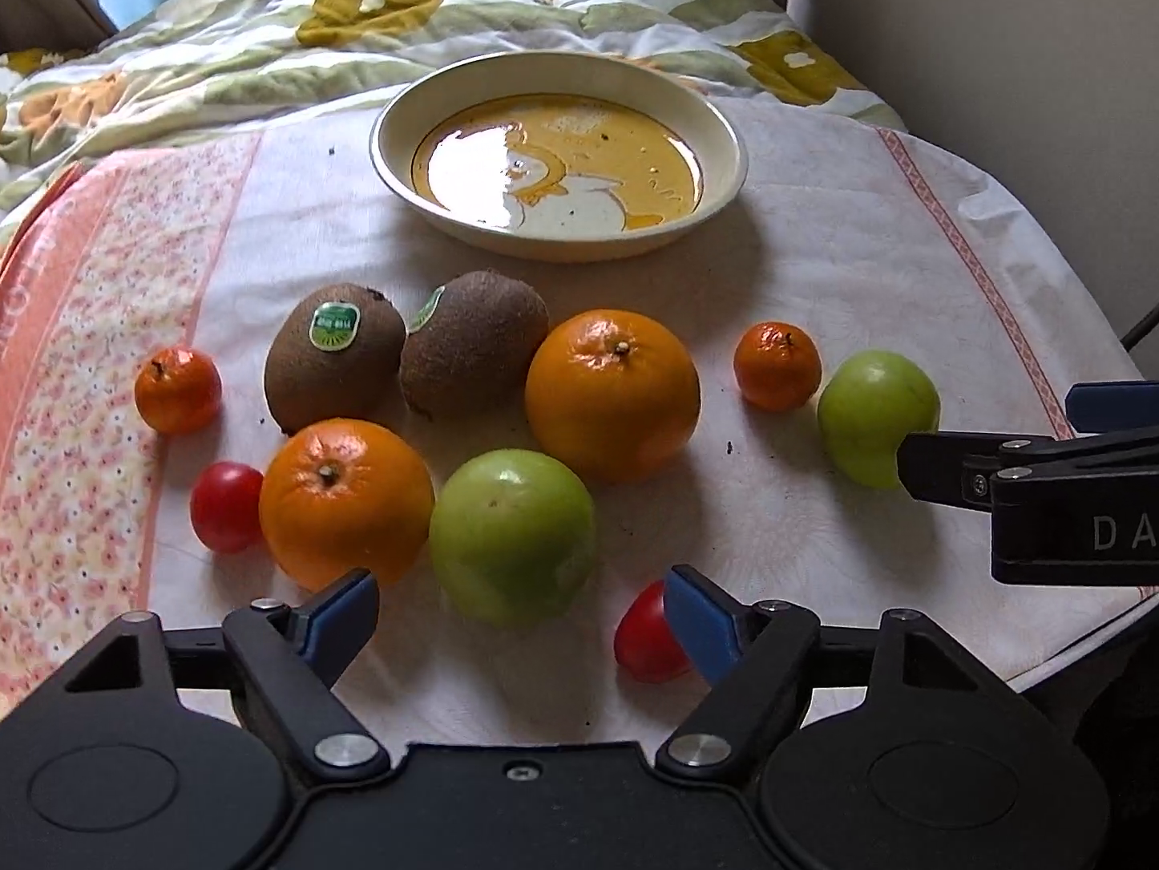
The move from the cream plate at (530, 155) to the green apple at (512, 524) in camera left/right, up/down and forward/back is 0.7 cm left, 18.6 cm down and 15.1 cm back.
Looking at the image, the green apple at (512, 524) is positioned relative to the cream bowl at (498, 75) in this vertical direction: down.
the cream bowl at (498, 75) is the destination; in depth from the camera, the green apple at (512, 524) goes farther
